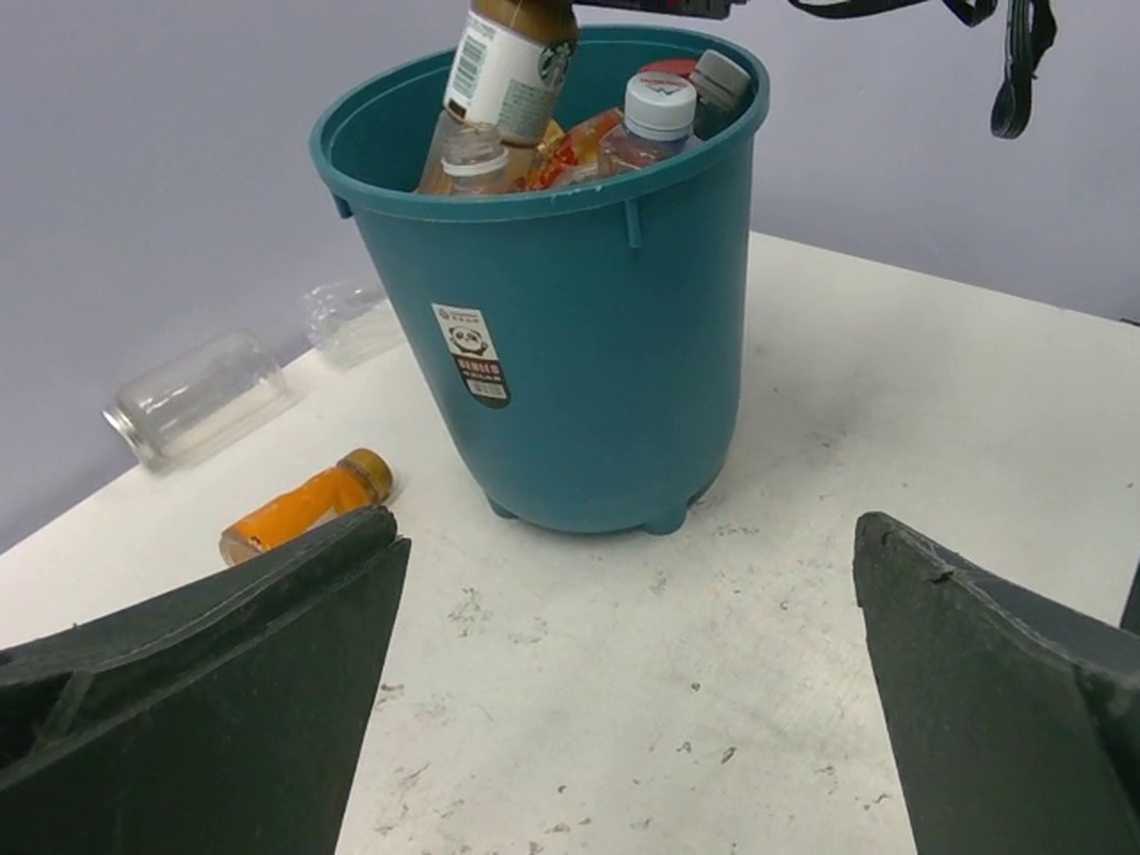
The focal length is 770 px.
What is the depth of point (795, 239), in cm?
86.7
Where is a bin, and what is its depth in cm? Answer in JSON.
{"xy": [567, 289], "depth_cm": 37.0}
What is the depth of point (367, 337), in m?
0.722
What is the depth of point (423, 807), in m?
0.416
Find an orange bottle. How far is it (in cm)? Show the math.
Position in the image: (351, 485)
Edges: (220, 539), (388, 468)
Size in pixels = √((388 − 220)² + (539 − 468)²) = 182 px
True size ≈ 12.0 cm
Depth = focal length × true size / size in pixels = 770 × 12.0 / 182 = 50.8 cm
